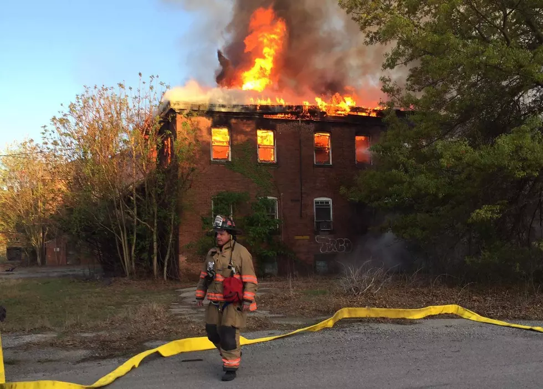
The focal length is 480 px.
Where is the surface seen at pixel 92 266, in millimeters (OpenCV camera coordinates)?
(-10646, 4295, 28500)

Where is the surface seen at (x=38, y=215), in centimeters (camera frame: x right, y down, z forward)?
(-1666, 149, 3431)

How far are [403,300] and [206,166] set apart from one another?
10.5 meters

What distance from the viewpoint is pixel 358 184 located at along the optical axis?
1766 centimetres

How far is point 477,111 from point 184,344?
9517 mm

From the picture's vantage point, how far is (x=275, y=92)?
2081 centimetres

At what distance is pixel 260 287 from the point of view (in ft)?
49.2

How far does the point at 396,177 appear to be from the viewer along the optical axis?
13086 millimetres

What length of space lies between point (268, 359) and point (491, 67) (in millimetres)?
7995

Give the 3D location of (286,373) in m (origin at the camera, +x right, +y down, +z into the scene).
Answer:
(0.17, 1.97, 5.30)

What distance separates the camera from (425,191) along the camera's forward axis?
12.0 metres

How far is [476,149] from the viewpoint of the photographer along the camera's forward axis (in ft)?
37.2

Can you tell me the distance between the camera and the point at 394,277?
14.1 metres

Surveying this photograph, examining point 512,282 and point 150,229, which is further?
point 150,229

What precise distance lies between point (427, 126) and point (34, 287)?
14.3 metres

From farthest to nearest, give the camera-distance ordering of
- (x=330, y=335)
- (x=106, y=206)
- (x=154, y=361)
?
(x=106, y=206) → (x=330, y=335) → (x=154, y=361)

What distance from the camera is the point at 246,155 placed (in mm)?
19250

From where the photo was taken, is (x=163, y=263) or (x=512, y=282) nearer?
(x=512, y=282)

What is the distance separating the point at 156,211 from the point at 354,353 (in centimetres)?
1297

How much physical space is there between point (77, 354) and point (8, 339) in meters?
1.87

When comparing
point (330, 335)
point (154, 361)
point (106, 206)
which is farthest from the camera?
point (106, 206)

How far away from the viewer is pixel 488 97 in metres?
11.7

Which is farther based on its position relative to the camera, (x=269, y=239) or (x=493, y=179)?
(x=269, y=239)
